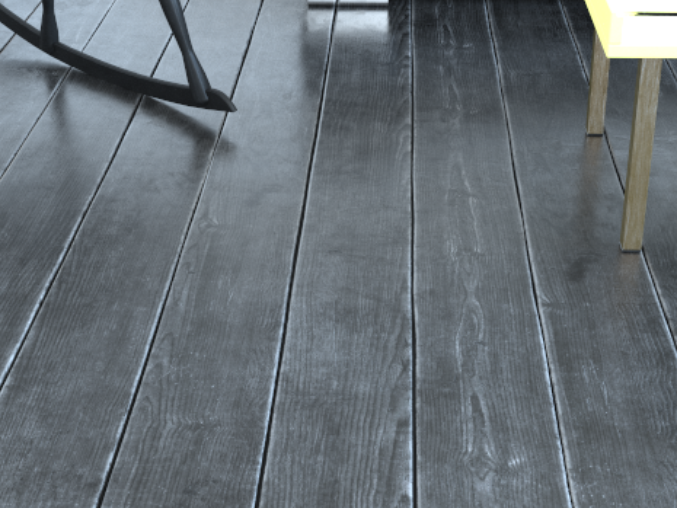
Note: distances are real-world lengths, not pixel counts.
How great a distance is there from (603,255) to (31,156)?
3.28ft

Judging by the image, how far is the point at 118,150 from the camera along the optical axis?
88.6 inches

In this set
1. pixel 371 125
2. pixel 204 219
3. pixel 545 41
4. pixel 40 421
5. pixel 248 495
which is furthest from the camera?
pixel 545 41

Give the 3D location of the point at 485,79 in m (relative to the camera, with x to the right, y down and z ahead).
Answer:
(0.29, -0.35, 2.53)

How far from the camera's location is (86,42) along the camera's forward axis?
273 centimetres

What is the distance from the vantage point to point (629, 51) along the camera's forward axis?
5.53 feet

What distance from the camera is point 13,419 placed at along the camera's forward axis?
5.16ft

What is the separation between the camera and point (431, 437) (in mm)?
1533

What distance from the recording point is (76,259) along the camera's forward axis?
1.91 meters

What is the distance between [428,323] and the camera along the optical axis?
5.74 feet

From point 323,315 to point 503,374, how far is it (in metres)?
0.27

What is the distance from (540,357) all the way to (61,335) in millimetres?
639

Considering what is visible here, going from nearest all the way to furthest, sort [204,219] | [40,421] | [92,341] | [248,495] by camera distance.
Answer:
[248,495] → [40,421] → [92,341] → [204,219]

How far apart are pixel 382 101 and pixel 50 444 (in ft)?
3.69

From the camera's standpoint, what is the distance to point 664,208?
203 cm

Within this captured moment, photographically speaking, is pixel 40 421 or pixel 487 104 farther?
pixel 487 104

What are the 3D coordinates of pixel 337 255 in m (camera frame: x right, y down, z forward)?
(0.00, 0.00, 1.91)

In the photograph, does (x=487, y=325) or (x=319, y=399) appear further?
(x=487, y=325)

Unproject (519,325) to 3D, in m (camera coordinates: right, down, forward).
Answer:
(0.24, 0.10, 1.75)

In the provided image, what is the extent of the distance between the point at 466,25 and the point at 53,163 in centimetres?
104

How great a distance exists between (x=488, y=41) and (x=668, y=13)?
4181mm

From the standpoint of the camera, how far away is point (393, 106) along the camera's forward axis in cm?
241
